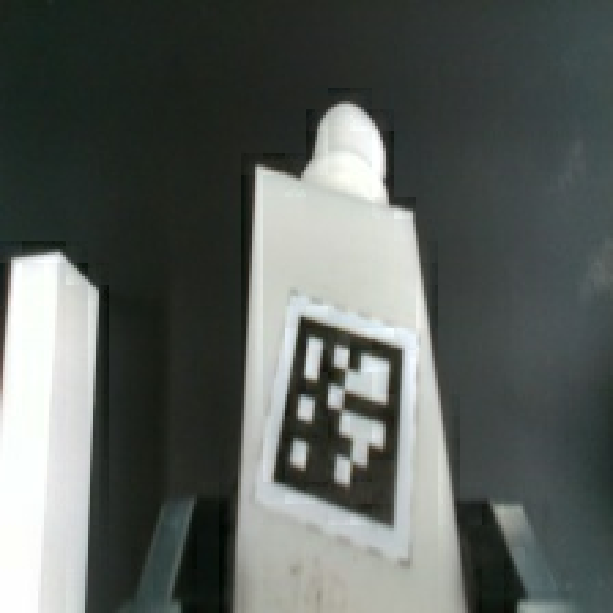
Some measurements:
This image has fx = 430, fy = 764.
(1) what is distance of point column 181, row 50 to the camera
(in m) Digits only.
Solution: 0.236
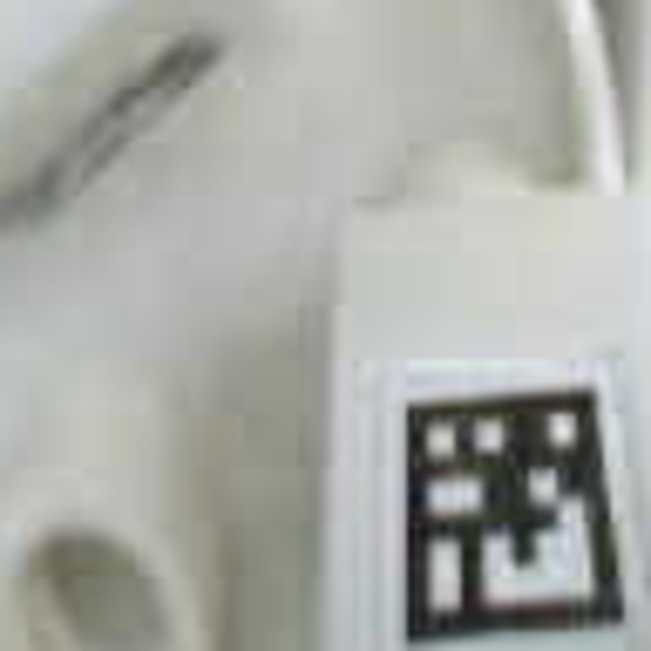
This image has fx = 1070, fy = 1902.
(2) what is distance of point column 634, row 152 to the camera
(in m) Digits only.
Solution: 0.136
